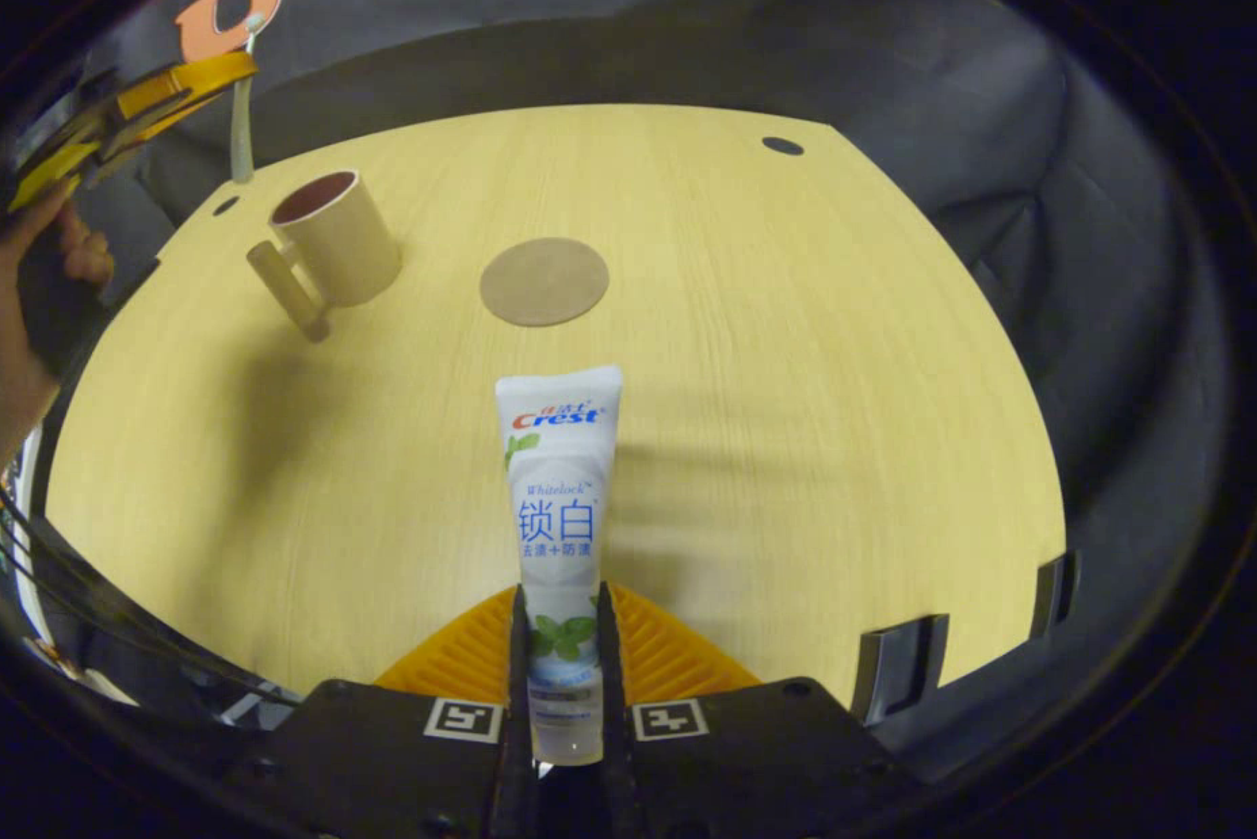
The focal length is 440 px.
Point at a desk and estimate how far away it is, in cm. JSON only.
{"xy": [812, 372], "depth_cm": 23.5}
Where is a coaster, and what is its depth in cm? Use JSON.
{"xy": [543, 281], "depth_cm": 28.8}
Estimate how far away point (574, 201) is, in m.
0.337
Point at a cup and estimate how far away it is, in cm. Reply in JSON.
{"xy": [335, 236], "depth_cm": 24.4}
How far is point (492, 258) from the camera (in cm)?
30.6
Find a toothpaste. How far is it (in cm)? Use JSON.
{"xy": [558, 480], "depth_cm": 12.6}
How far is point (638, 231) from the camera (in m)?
0.310
